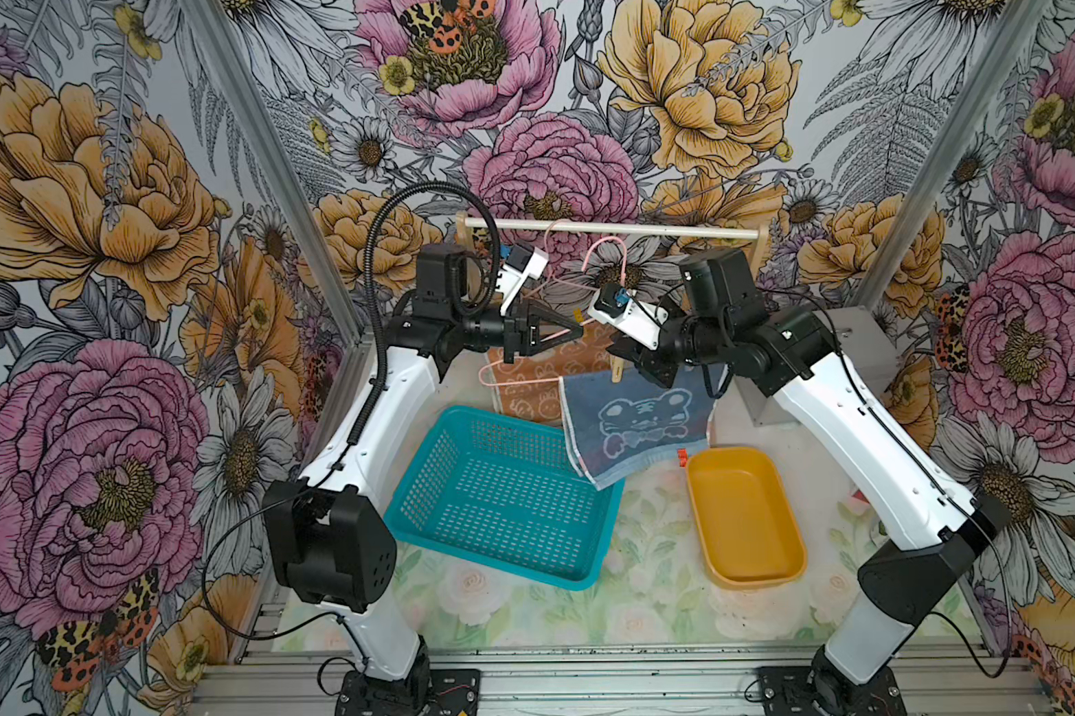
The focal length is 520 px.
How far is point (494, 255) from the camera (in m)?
0.638
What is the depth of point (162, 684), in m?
0.703
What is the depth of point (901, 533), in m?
0.459
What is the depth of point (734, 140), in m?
0.938
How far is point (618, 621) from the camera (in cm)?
82.5
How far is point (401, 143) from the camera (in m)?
0.934
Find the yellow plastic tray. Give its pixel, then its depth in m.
(746, 520), 0.915 m
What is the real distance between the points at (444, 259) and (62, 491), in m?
0.483
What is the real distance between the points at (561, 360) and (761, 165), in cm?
51.9
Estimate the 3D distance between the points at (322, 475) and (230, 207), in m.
0.615
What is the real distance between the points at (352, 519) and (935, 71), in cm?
107.1
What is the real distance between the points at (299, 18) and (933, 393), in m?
1.258
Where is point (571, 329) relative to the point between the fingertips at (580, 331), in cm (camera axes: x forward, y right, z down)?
-0.7, -1.3, -0.3
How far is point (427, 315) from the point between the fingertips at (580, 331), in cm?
19.7
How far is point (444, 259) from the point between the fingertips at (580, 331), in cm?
19.8
